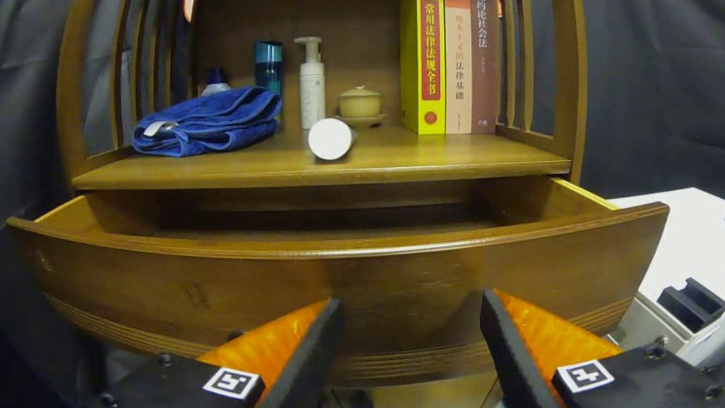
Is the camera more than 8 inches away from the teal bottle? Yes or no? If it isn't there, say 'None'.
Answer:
Yes
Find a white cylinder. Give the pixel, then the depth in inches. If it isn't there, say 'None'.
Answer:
(329, 139), 11.1 inches
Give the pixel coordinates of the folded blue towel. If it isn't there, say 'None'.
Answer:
(205, 122)
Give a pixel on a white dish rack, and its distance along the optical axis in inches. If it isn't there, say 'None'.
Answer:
None
